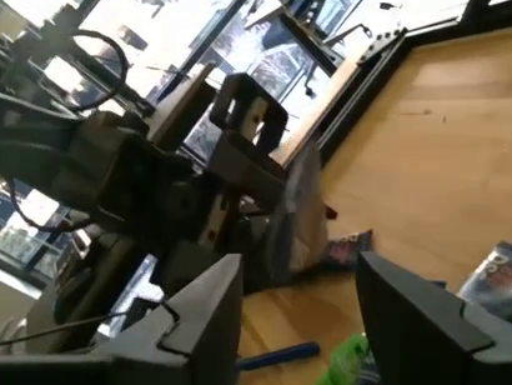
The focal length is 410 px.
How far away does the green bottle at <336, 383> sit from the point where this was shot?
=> The camera is separated from the green bottle at <336, 383> by 27.4 centimeters.
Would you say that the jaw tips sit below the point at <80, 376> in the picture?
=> No.
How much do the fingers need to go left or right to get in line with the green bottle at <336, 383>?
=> The left/right gap between the gripper fingers and the green bottle at <336, 383> measures 3.6 centimeters right.
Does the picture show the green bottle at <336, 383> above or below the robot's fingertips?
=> The green bottle at <336, 383> appears below the robot's fingertips in the picture.
